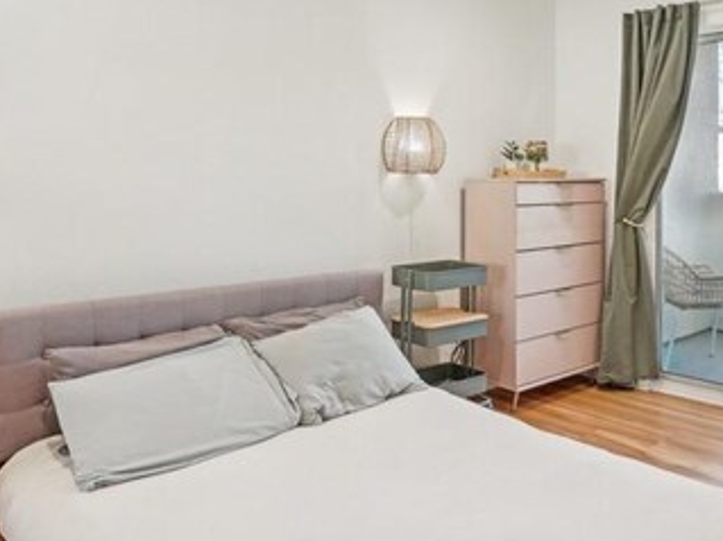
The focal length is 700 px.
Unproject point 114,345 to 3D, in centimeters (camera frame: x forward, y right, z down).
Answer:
(289, -90, 26)

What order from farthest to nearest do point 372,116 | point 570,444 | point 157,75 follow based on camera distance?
point 372,116
point 157,75
point 570,444

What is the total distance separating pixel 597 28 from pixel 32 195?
3.29 metres

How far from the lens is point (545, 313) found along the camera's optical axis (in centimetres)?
399

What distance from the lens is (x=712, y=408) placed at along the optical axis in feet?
12.5

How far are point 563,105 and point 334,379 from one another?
2671 millimetres

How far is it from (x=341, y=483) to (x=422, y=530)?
390 mm

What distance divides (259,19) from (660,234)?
266cm

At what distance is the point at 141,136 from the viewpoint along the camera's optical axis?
310cm

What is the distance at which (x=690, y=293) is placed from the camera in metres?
4.09

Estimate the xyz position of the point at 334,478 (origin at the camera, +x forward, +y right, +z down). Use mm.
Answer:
(2226, -63, 611)

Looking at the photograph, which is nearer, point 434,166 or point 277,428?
point 277,428

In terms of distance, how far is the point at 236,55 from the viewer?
10.8 feet

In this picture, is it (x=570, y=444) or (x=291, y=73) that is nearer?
(x=570, y=444)

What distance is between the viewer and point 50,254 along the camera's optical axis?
2.96 meters

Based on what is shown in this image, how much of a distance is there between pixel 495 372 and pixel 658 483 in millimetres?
1980

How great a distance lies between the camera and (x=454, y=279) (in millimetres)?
3585

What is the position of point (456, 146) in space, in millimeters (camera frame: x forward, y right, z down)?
(4131, 576, -750)

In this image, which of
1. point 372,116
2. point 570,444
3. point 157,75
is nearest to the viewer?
point 570,444

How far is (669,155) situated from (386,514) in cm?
289

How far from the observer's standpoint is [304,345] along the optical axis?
9.52 feet

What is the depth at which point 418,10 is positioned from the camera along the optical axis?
386 centimetres

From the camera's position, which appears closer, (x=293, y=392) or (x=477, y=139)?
(x=293, y=392)
